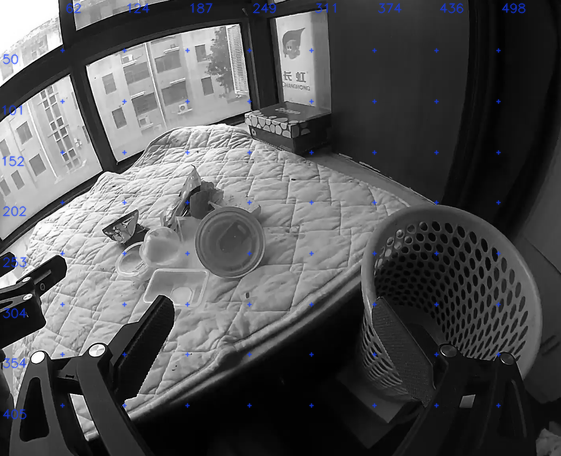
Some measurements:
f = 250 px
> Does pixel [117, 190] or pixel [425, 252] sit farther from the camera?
Pixel [117, 190]
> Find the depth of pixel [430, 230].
314 mm
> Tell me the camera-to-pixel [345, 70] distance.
416 mm
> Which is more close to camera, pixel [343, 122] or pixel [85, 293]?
Pixel [85, 293]
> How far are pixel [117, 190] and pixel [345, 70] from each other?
633 mm
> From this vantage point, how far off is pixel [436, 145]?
340 mm
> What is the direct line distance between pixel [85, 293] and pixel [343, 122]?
620 mm
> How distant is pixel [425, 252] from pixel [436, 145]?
183 mm
